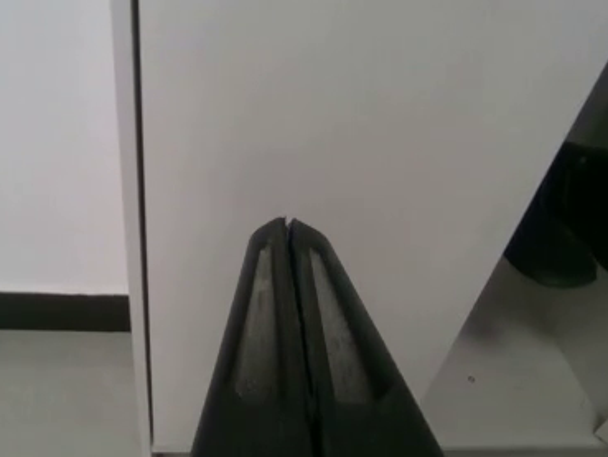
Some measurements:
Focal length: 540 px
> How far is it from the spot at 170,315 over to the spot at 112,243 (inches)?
approx. 12.0 in
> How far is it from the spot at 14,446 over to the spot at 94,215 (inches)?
approx. 10.1 in
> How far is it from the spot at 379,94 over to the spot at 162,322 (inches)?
approx. 6.8 in
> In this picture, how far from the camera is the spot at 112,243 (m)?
approx. 0.578 m
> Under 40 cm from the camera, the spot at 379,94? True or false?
true
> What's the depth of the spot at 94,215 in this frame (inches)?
approx. 21.8 in
